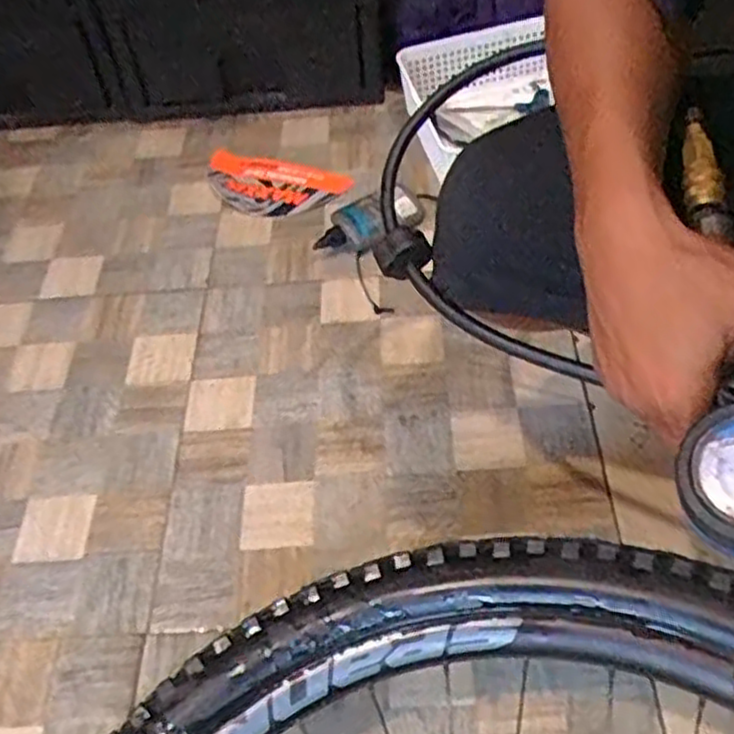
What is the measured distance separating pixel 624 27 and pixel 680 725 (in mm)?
472

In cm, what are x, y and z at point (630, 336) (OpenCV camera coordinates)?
(12.9, -1.5, 36.4)

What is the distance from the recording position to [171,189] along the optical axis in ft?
3.287

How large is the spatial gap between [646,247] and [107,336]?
0.642 metres

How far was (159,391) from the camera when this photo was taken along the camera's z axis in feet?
2.592

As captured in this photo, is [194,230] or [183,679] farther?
[194,230]

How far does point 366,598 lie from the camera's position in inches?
20.34

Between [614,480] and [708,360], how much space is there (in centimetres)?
34.6

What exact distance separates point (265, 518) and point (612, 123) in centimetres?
44.2

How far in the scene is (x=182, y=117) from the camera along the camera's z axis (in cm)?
114.2

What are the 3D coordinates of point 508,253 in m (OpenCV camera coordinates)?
(0.096, -0.077, 0.506)

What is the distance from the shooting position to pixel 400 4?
3.452ft

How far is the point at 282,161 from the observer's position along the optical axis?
1025 mm

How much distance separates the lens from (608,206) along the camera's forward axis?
0.383m

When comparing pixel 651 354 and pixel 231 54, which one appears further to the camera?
pixel 231 54

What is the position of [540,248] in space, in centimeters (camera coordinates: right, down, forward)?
(11.5, -7.8, 49.6)

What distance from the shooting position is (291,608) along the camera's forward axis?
0.522 metres

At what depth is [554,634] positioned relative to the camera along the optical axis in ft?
1.578

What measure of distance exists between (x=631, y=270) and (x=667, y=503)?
34.6cm

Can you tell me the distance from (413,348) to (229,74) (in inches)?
25.93

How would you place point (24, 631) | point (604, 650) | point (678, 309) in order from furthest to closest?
1. point (24, 631)
2. point (604, 650)
3. point (678, 309)

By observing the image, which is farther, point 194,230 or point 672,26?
point 194,230

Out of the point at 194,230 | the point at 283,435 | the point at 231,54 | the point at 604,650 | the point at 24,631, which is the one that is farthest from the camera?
the point at 231,54
